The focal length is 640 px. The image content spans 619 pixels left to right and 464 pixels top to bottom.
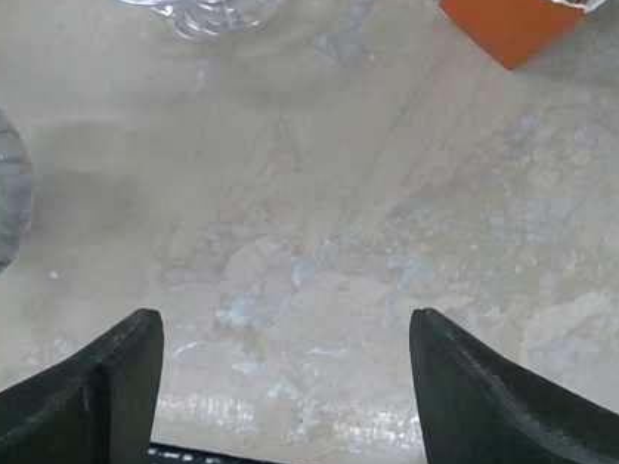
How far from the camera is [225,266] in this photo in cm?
38.6

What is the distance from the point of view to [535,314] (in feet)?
1.157

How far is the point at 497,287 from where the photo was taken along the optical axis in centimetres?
35.7

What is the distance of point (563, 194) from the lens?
1.153 ft

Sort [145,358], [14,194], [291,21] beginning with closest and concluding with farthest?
[145,358] → [14,194] → [291,21]

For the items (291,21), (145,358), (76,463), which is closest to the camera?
(76,463)

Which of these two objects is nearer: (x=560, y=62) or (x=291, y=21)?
(x=560, y=62)

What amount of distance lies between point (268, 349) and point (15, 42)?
10.12 inches

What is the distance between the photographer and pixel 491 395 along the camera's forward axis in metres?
0.092

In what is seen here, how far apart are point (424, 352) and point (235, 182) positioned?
26.5 cm

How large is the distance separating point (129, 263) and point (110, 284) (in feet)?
0.061

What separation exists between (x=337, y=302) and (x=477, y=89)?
5.62 inches

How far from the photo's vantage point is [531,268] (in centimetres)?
35.4

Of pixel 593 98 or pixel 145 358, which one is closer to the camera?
pixel 145 358

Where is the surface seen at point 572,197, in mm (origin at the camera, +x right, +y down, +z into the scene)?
(142, -18, 350)

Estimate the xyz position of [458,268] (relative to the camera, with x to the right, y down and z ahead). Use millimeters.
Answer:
(83, 21, 361)

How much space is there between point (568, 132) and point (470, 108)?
0.053m

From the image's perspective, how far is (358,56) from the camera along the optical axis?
1.223ft

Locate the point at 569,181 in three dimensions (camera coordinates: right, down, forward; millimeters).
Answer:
(140, -27, 351)

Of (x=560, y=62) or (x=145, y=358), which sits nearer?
(x=145, y=358)

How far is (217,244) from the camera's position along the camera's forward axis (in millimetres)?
387

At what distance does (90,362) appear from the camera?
4.12 inches

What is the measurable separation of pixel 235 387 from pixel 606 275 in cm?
21.9
